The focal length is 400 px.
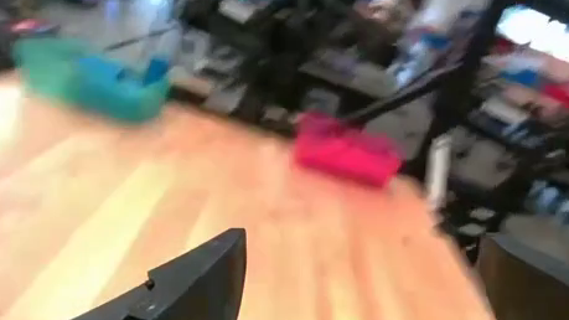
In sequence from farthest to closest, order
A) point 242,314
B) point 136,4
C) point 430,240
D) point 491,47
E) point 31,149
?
point 136,4 > point 491,47 > point 430,240 > point 31,149 > point 242,314

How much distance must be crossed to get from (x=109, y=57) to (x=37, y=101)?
120mm

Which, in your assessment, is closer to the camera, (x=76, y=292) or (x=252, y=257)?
(x=76, y=292)

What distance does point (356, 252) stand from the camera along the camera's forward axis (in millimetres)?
512

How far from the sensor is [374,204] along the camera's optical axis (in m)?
0.668

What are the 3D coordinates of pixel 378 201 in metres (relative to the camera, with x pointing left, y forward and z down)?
(-0.165, 0.685, 0.072)

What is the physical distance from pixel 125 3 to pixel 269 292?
5.969 meters

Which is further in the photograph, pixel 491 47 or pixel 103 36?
pixel 103 36

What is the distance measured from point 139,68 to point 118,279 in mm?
424

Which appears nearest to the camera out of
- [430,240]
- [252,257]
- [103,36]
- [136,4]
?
[252,257]

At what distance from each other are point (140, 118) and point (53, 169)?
194 mm

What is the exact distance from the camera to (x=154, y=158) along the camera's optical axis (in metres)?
0.573

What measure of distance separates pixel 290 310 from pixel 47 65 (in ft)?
1.644

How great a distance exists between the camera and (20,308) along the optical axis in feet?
1.001

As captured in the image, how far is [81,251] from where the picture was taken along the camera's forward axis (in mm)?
374

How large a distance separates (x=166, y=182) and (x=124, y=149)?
90 mm

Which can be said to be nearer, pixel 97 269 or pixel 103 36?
pixel 97 269

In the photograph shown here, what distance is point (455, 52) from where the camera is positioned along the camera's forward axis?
2.449ft

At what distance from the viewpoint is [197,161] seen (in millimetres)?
602

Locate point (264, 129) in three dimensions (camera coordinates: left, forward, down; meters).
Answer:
(0.036, 0.808, -0.059)

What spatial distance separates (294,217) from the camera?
54.5 cm

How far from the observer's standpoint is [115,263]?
0.373 metres

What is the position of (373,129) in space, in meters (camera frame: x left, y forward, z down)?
(-0.182, 0.802, -0.061)
